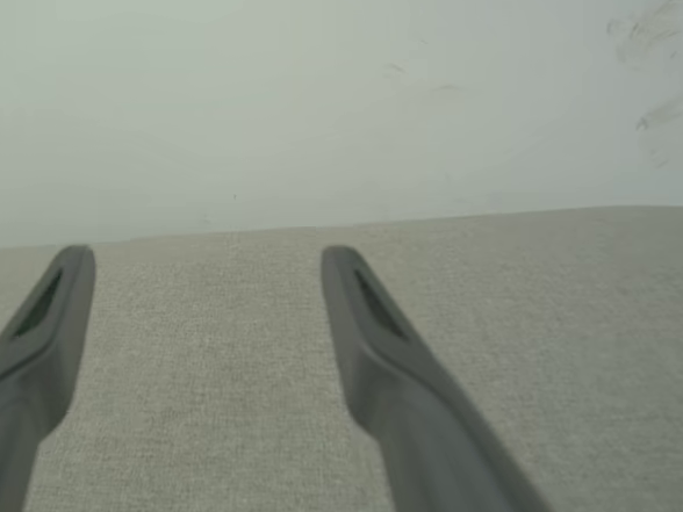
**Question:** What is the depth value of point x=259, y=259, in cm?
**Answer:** roughly 43.7 centimetres

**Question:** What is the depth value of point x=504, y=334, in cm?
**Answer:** roughly 35.1 centimetres

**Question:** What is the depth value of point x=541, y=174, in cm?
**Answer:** roughly 66.5 centimetres

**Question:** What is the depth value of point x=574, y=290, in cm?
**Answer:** roughly 39.5 centimetres

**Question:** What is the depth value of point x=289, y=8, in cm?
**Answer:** roughly 55.5 centimetres

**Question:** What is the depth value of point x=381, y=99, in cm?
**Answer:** roughly 60.9 centimetres

